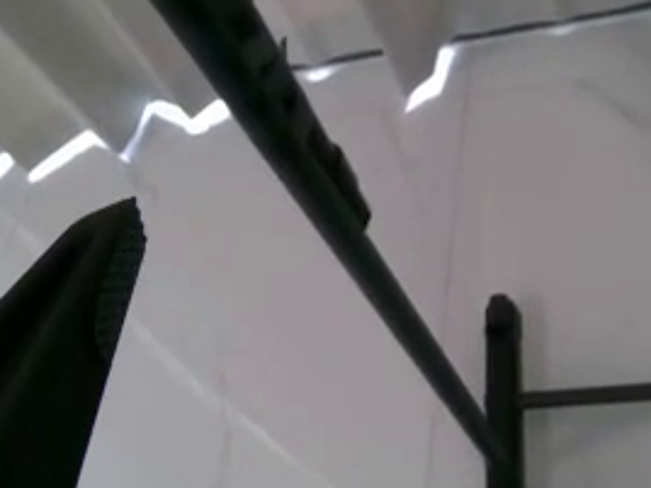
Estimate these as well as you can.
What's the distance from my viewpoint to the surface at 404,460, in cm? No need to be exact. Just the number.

87

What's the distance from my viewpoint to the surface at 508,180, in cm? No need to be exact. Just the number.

103

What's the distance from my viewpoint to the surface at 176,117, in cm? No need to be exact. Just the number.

138

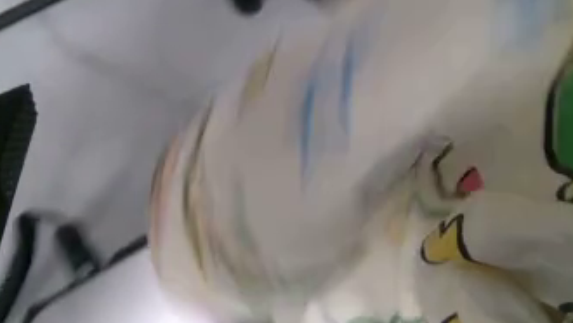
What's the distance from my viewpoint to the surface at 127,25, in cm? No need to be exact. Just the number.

68

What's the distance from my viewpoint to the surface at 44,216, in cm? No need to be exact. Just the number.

63

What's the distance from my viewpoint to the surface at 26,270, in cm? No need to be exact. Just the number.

62

